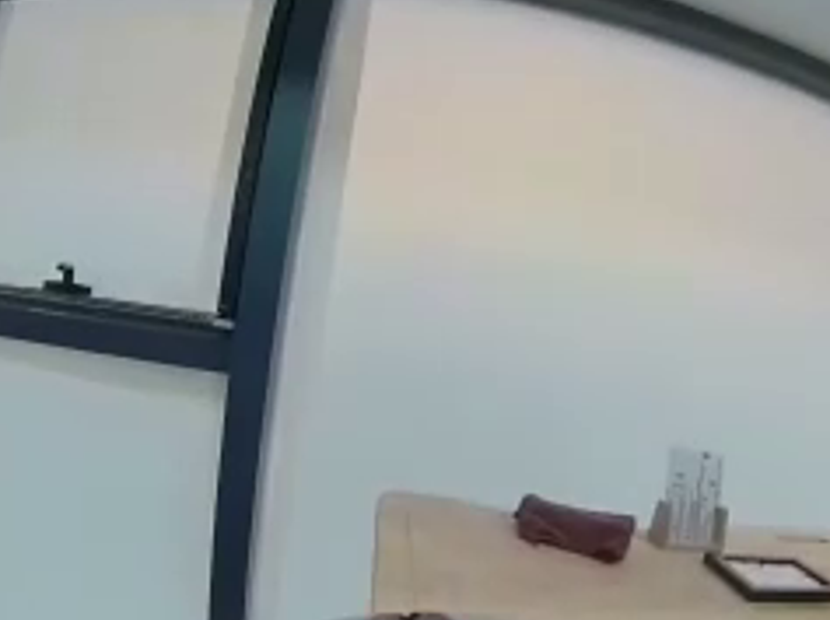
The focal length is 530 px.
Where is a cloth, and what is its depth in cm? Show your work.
Pixel: (541, 520)
Endpoints: (515, 517), (628, 542)
Apparent size = √((628 − 515)² + (542 − 517)²) = 116 px
True size ≈ 14.4 cm
Distance from the camera = focal length × true size / apparent size = 530 × 14.4 / 116 = 65.8 cm
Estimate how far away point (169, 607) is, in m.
1.062
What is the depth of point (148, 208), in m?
1.003
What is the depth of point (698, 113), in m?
1.047
